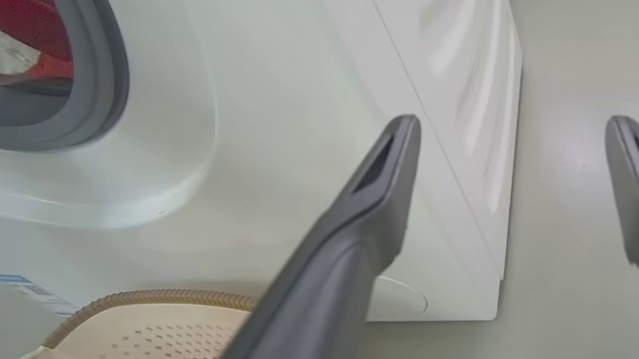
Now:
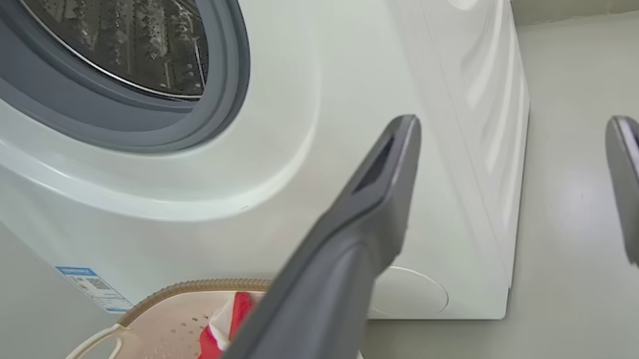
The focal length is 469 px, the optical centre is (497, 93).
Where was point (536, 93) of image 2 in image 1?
[528, 47]
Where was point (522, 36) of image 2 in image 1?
out of view
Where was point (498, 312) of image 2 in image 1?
[487, 313]
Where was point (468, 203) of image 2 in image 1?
[437, 199]
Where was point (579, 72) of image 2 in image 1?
[576, 20]
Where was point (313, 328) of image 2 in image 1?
on the gripper
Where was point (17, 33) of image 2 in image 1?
out of view
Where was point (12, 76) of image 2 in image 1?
out of view
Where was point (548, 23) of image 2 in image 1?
out of view
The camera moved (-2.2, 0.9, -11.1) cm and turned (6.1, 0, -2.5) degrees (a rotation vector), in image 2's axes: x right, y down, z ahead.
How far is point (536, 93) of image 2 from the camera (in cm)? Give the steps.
Match in image 1: (528, 47)
Lens distortion: small
With the camera's turn undone = (528, 47) rotated by (-6.1, 0, 2.5) degrees = (529, 98)
Parallax in x = 529 - 536 = -7 px, too small to triangulate
Depth ≈ 98.8 cm
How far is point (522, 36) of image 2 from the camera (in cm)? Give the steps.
Match in image 1: out of view, so can't triangulate
Depth ≈ 120.3 cm
